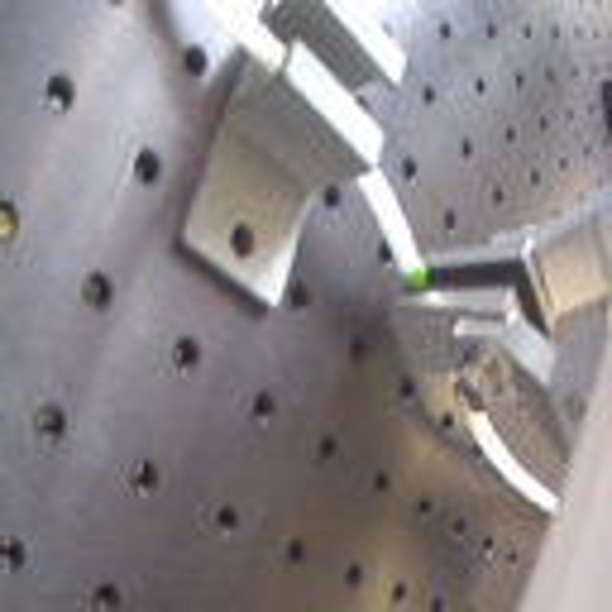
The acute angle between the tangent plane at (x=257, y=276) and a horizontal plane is 1°.
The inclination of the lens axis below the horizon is 54°.
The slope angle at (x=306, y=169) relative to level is 87°.
